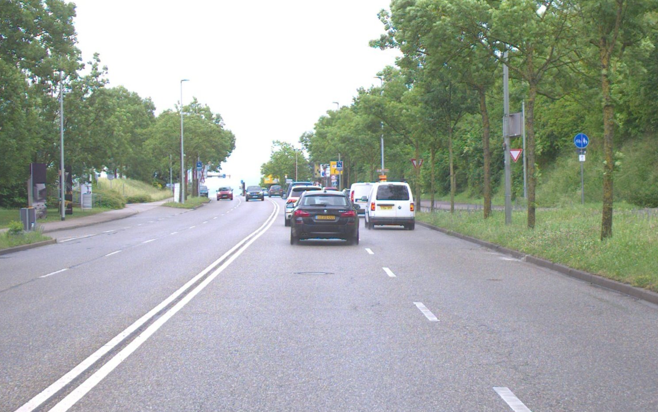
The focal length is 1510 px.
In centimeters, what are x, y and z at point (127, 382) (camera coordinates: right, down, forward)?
(-161, 140, 1203)

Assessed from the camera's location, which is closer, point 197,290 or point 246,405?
point 246,405

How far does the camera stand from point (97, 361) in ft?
43.9

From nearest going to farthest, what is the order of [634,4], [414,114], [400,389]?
[400,389]
[634,4]
[414,114]

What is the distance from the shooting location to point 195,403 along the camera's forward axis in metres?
10.9

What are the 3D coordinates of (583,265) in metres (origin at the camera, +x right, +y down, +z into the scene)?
(4.68, 1.08, 27.81)

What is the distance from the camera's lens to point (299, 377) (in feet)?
40.9

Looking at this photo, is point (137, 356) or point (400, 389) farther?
point (137, 356)

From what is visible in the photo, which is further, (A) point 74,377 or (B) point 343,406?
(A) point 74,377

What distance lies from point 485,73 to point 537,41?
353 inches

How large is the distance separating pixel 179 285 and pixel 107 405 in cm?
1345

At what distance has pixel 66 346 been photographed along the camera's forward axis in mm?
14904

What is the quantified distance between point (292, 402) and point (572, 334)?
602cm

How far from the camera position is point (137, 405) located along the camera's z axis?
1072 cm

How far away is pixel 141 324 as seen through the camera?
1722 cm

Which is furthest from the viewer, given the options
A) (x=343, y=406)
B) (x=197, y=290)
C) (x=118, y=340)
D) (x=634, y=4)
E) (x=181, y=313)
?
(x=634, y=4)

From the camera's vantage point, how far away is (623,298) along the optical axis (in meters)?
21.5

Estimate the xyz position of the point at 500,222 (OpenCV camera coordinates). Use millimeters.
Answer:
(5275, 495, 46444)

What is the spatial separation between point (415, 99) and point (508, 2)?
28.2 meters

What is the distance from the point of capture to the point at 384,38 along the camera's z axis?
162 feet

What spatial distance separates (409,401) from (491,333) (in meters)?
5.28

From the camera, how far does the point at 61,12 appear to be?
135 ft

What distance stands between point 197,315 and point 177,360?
16.7 ft
